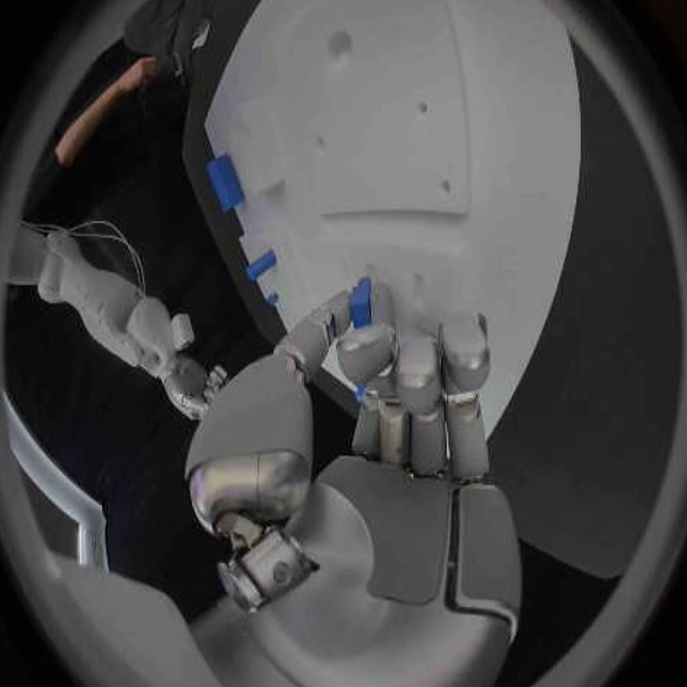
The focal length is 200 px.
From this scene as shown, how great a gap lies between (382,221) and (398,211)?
14 millimetres

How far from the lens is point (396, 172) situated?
3.50 inches

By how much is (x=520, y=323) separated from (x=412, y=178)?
3.54 inches

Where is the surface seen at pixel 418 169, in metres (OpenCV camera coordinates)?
(0.037, -0.070, 0.081)

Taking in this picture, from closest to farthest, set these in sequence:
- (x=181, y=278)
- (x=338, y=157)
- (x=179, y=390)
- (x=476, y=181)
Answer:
(x=476, y=181) → (x=338, y=157) → (x=179, y=390) → (x=181, y=278)

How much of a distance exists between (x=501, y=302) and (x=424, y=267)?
0.162 ft

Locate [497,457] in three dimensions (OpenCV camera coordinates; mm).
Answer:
(169, 101, 165)

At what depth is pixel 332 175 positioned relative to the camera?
116 mm

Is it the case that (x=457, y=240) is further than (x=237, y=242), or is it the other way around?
(x=237, y=242)

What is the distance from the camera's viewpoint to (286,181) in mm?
158

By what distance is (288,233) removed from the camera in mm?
201

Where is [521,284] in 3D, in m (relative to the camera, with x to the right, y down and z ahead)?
(0.095, -0.026, 0.079)

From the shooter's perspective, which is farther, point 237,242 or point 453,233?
point 237,242

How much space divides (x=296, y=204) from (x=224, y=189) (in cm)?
12.4

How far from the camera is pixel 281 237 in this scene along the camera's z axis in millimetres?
200

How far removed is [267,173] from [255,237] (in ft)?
0.340

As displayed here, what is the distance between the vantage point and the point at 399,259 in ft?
0.389

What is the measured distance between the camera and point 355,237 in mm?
135

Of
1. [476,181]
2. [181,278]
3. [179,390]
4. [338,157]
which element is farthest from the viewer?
[181,278]

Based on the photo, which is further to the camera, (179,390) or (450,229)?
(179,390)

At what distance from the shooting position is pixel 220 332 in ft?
3.890

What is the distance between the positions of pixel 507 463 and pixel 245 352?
1369mm

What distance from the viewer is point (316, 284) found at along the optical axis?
214 millimetres
